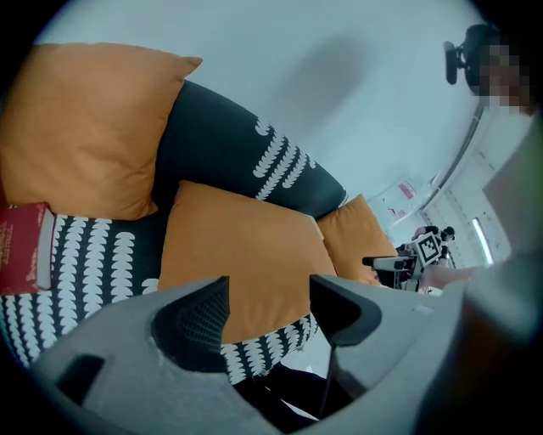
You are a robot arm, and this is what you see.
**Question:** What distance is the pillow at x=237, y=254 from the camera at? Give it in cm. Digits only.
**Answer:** 26.6

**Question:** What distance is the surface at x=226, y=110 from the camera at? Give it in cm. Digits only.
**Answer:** 26.6

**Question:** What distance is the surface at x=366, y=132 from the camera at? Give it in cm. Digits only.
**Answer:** 47.2

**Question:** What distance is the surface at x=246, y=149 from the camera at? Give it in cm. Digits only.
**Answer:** 35.1

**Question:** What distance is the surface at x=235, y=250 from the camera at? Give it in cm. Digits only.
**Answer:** 26.8

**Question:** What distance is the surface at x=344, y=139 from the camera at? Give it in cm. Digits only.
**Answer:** 48.6

